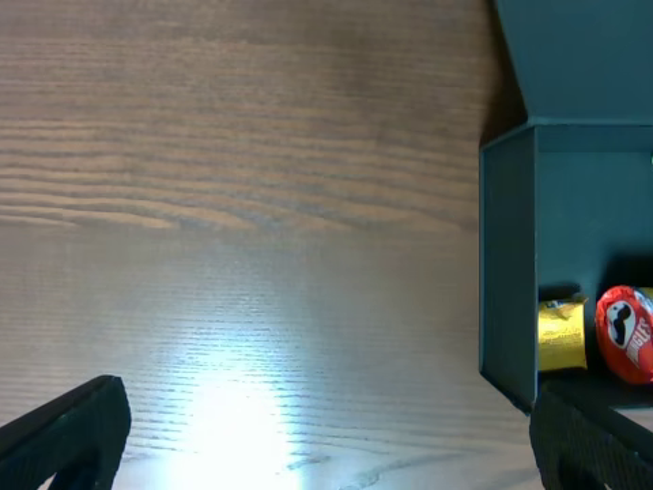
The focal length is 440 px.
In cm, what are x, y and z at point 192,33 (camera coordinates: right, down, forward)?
(-10.2, -16.1, 33.6)

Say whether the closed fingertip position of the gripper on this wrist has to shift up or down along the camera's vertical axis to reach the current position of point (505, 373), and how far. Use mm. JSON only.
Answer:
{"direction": "down", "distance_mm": 57}

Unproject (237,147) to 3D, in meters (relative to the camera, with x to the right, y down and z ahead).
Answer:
(-0.069, -0.075, 0.340)

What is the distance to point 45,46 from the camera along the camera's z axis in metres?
0.332

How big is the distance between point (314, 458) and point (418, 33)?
344 millimetres

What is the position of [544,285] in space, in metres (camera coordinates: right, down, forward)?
(0.174, 0.032, 0.350)

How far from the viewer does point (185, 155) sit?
1.112 ft

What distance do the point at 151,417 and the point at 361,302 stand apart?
0.616 ft

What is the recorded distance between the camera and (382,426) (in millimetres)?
353

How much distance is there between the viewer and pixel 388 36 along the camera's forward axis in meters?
0.341

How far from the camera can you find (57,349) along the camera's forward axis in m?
0.341

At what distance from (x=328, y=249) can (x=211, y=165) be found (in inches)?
4.37

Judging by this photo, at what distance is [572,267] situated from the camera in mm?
350

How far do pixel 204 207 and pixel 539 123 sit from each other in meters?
0.239

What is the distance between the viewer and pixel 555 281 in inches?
13.78

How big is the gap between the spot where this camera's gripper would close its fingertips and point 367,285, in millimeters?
255

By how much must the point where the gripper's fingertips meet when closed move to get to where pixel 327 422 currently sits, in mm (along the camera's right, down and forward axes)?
(1, 107, 256)

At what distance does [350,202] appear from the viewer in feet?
1.131

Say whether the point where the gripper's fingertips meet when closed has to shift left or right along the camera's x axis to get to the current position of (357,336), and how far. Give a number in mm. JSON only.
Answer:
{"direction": "right", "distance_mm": 25}

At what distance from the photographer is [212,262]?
1.125 ft

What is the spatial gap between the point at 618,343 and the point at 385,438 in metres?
0.191

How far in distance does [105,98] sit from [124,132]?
2.9 cm
